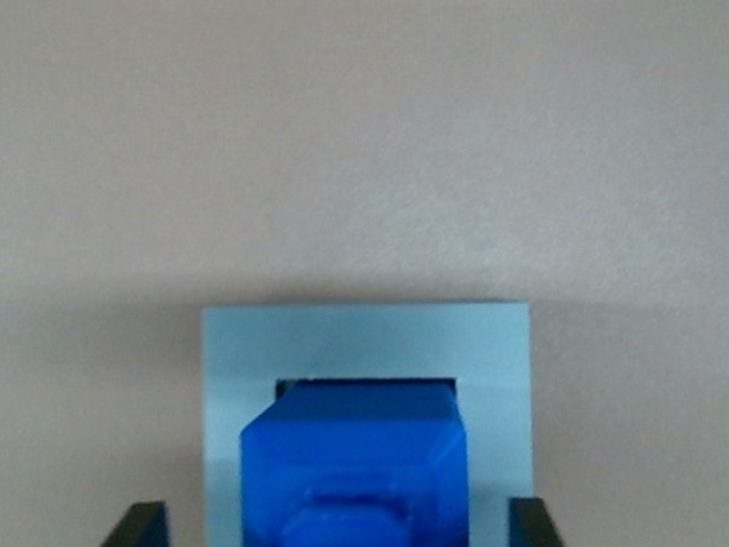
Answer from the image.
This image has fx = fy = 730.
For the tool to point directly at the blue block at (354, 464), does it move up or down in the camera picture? Shift up, then it points at the blue block at (354, 464).
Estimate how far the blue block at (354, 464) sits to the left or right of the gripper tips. Should be 0.1 in to the right.
